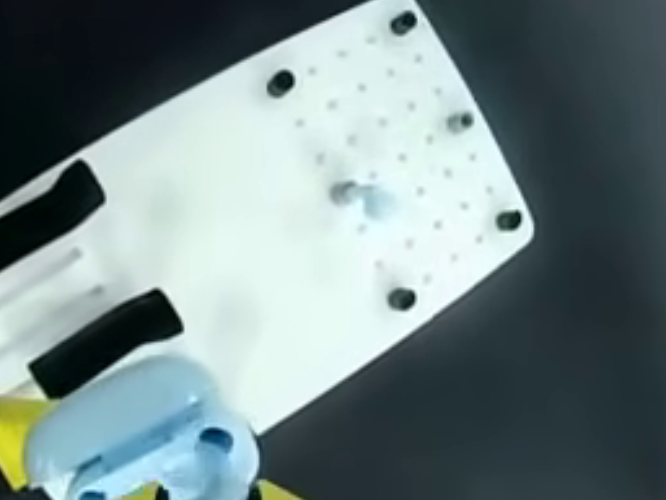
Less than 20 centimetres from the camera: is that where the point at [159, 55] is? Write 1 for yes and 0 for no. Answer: 0
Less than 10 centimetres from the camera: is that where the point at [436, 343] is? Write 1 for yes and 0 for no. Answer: 0
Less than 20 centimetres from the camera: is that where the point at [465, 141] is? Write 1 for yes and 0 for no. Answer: 0
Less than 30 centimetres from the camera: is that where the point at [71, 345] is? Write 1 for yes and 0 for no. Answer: 1
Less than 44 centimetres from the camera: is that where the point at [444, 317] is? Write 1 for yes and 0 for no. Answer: 1
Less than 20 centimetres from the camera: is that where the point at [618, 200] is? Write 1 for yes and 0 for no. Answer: 0
